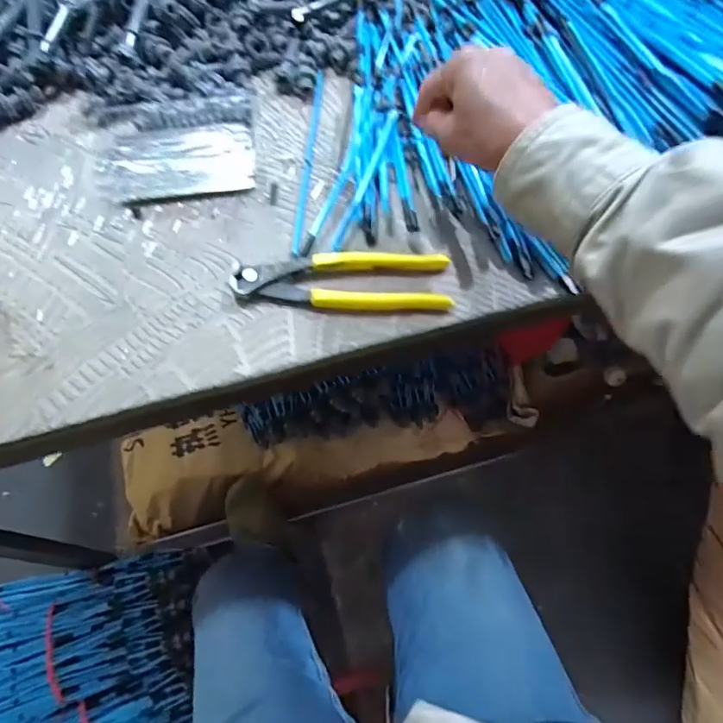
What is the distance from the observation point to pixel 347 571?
1.008 meters

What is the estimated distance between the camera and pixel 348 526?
3.365 feet

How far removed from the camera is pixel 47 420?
1.138ft

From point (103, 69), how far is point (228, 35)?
123 millimetres

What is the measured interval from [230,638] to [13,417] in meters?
0.282

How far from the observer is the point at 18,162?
457 mm

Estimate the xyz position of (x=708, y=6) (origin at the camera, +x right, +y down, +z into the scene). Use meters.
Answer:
(0.267, -0.273, 0.388)

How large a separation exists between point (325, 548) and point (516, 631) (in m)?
0.577

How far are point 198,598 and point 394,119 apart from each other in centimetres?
50.8

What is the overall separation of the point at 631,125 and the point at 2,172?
1.724 feet

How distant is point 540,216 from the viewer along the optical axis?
26.7cm

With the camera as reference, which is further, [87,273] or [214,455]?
[214,455]

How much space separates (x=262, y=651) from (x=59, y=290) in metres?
0.360

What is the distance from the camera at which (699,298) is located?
208mm

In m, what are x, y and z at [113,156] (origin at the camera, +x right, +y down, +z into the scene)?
(-0.222, -0.183, 0.452)

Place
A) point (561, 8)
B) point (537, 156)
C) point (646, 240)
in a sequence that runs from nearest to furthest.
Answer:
1. point (646, 240)
2. point (537, 156)
3. point (561, 8)

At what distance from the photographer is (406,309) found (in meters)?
0.386

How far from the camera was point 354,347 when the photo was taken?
0.376 metres

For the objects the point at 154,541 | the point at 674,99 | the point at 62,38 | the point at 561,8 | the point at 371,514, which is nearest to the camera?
the point at 674,99

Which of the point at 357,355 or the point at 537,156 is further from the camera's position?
the point at 357,355

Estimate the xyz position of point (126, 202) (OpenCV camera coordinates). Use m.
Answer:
(-0.202, -0.136, 0.434)

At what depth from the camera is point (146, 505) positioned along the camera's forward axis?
0.904 meters

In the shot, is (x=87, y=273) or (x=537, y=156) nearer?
(x=537, y=156)
